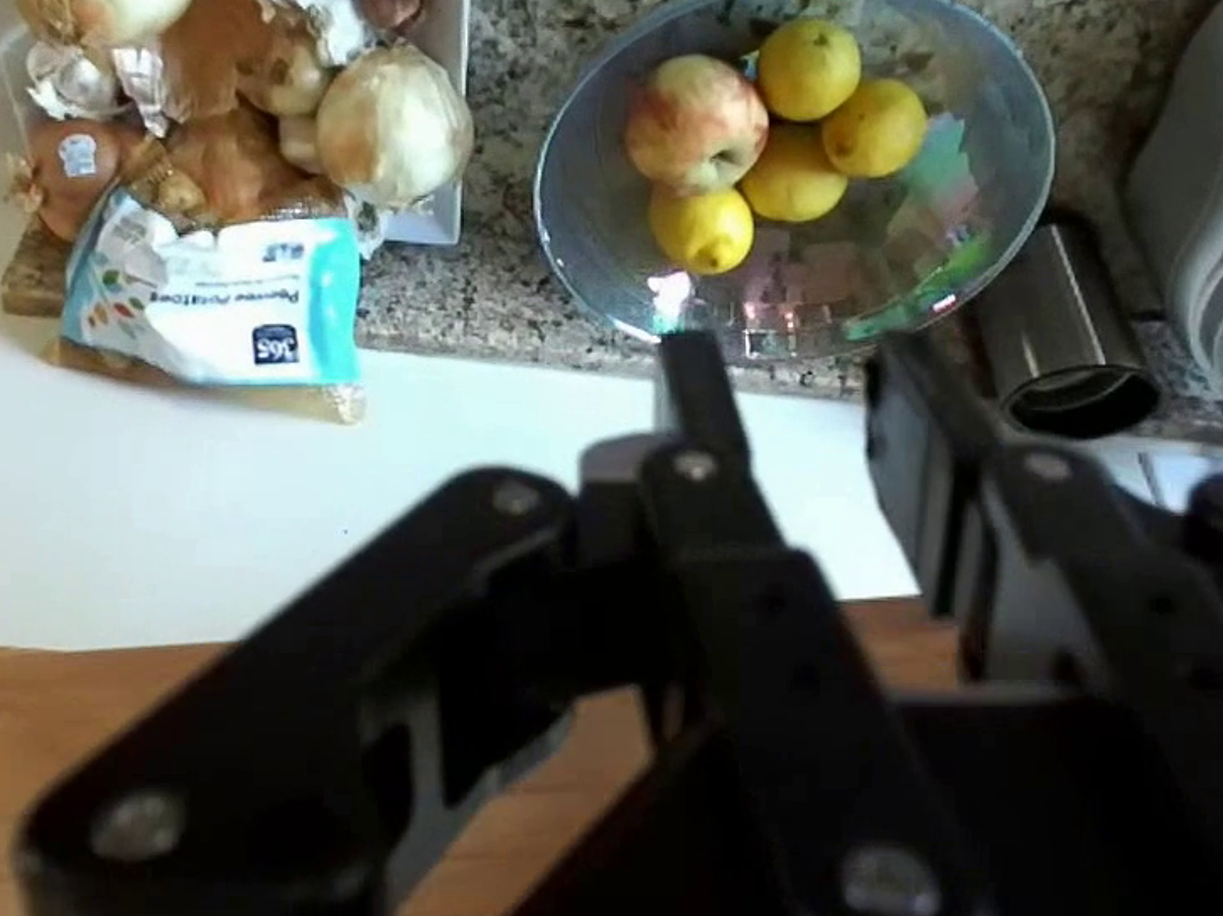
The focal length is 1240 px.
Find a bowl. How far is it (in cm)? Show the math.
Location: (857, 275)
Edges: (538, 178), (1053, 147)
Span in pixels = sqrt((1053 - 538)^2 + (178 - 147)^2) = 516 px
Real span: about 28.9 cm
Distance from the camera = focal length * real span / span in pixels = 1240 * 28.9 / 516 = 69.4 cm
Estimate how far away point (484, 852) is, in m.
0.321
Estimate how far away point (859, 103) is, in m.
0.732
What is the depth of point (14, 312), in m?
0.795
